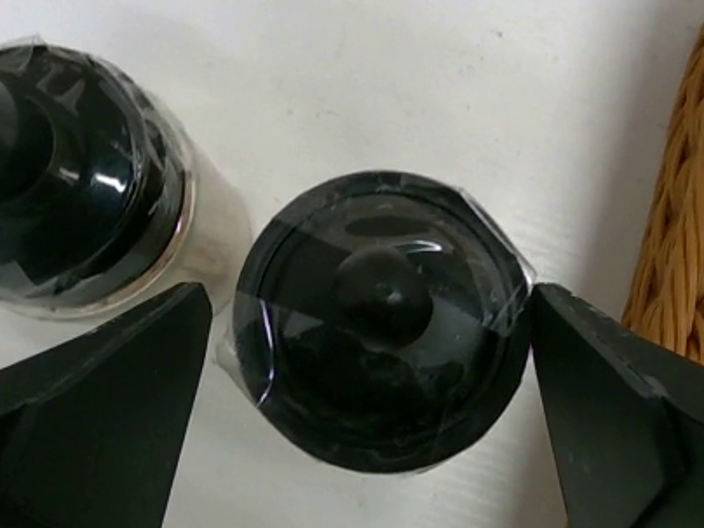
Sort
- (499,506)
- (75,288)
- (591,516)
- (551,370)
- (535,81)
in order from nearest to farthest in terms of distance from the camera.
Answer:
1. (591,516)
2. (551,370)
3. (75,288)
4. (499,506)
5. (535,81)

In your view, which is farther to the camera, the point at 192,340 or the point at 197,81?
the point at 197,81

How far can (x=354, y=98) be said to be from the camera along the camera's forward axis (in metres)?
0.26

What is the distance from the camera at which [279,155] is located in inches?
10.17

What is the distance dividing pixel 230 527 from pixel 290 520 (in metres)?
0.02

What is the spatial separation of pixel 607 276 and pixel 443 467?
91 millimetres

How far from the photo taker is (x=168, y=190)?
158mm

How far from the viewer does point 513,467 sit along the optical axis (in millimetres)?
238

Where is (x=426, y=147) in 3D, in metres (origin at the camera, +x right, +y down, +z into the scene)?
(0.028, -0.045, 0.256)

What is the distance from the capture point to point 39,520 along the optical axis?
84mm

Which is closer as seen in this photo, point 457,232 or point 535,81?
point 457,232

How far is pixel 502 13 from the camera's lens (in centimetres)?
26.3

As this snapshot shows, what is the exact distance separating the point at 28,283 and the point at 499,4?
205 mm

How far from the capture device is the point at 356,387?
133 millimetres

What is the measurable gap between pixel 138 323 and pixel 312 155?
14.9cm

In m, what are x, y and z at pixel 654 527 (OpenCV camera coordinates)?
(0.036, 0.031, 0.081)

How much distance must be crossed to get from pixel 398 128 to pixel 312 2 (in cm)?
6.3

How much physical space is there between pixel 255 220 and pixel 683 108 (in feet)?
0.54

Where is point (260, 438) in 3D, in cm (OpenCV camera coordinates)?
(-3.2, 6.1, 24.3)

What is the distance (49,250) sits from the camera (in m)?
0.14

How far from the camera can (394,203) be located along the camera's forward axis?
0.462ft

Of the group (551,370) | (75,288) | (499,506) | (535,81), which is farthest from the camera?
(535,81)

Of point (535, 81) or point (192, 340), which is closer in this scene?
point (192, 340)
